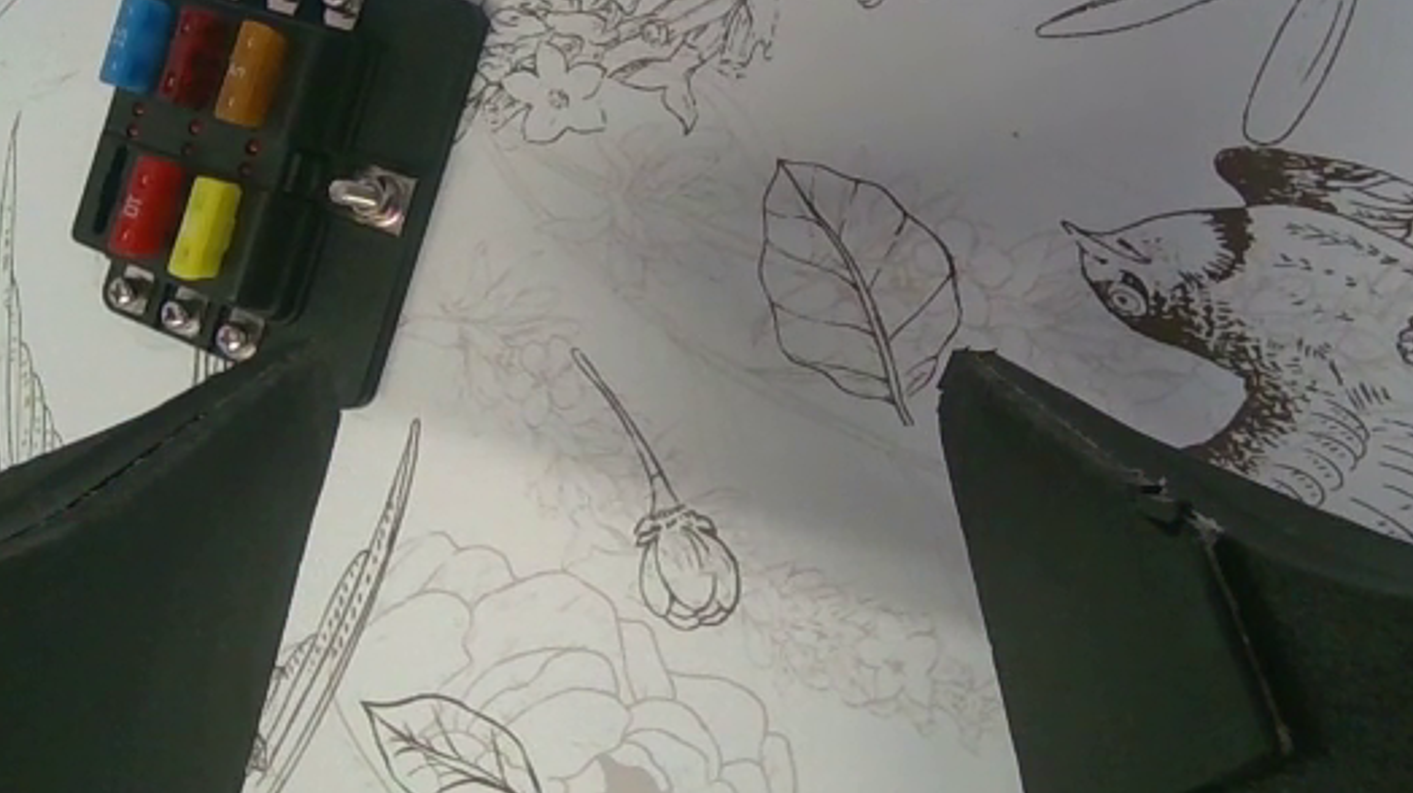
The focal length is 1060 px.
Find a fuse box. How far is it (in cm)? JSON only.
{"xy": [287, 87], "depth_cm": 20.2}
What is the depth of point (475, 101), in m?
0.21
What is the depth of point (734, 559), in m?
0.19
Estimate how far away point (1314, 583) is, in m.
0.07
